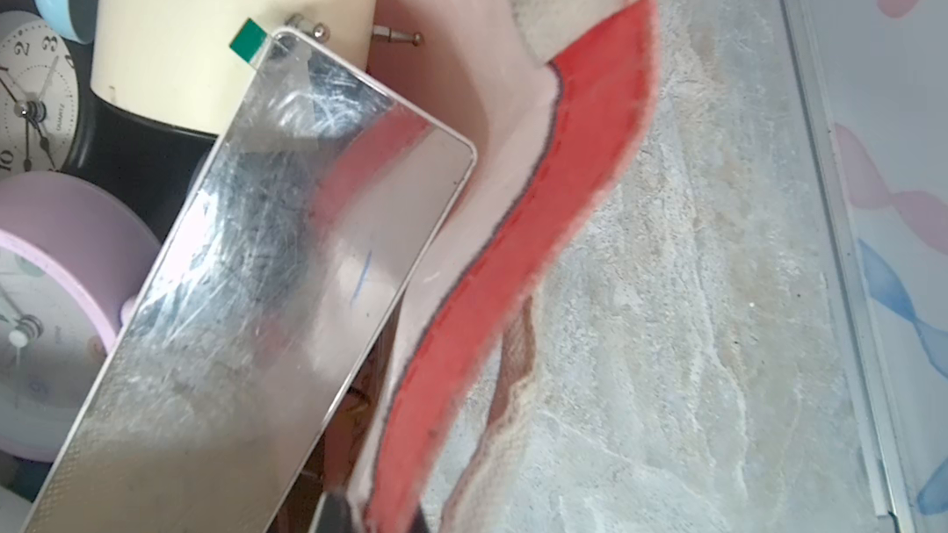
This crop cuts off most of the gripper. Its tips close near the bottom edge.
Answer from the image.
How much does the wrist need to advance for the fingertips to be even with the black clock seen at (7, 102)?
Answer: About 15.9 centimeters
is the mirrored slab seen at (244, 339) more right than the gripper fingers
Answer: No
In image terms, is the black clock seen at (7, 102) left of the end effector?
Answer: Yes
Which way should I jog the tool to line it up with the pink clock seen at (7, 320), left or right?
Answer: Left
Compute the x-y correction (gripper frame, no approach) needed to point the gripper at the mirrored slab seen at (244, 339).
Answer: Left: 4.3 centimeters / down: 2.3 centimeters
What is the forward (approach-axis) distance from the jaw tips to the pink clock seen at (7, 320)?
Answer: About 9.3 centimeters
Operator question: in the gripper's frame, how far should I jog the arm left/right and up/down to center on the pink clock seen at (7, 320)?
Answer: Left: 12.9 centimeters / down: 3.6 centimeters
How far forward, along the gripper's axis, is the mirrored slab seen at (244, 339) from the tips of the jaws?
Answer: About 7.0 centimeters
